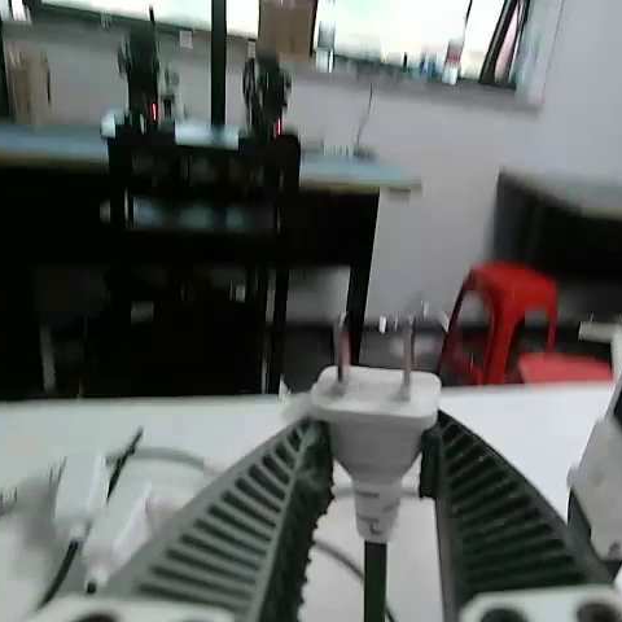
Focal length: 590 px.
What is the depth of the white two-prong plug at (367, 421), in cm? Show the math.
Real span ≈ 2.4 cm
Edges: (310, 398), (418, 442)
Span in pixels = sqrt((418 - 310)^2 + (442 - 398)^2) = 117 px
Distance = focal length * real span / span in pixels = 590 * 2.4 / 117 = 12.1 cm
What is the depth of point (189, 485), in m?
0.415
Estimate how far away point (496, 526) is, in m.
0.092
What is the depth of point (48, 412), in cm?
46.4
